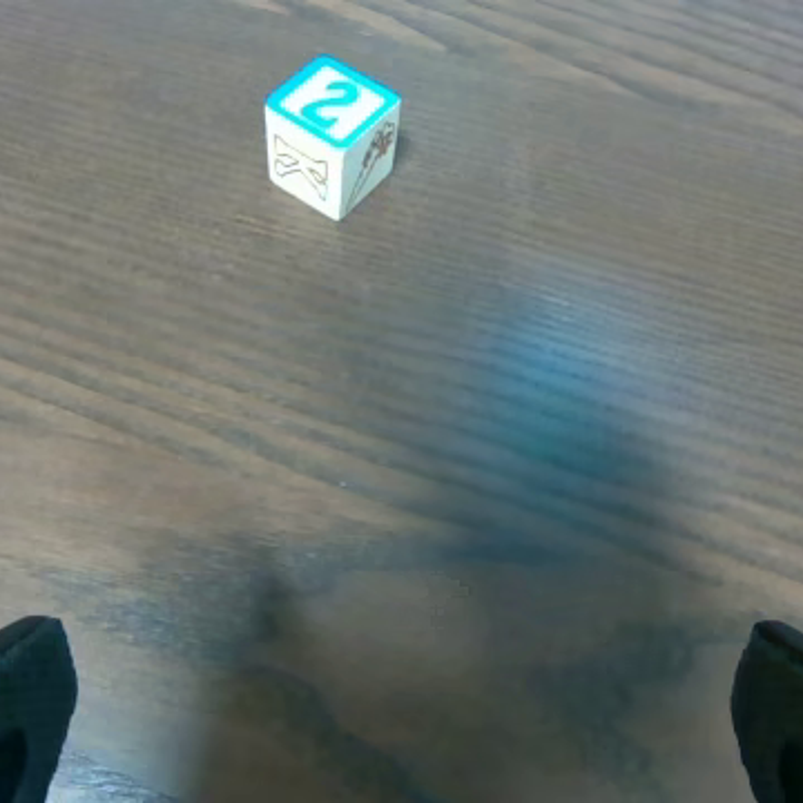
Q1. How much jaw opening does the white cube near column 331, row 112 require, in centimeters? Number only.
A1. 4.3

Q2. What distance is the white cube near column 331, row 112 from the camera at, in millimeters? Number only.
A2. 206

